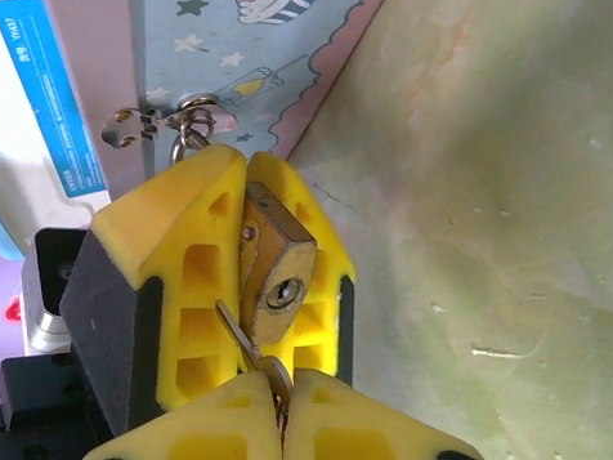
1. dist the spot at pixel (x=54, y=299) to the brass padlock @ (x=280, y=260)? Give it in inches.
4.2 inches
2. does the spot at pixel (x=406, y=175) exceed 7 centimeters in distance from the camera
yes
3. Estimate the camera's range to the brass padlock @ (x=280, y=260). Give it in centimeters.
10.3 centimeters
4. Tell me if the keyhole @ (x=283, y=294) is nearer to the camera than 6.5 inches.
yes
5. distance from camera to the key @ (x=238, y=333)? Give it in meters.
0.109 meters
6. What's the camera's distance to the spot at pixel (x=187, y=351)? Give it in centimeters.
10.5 centimeters
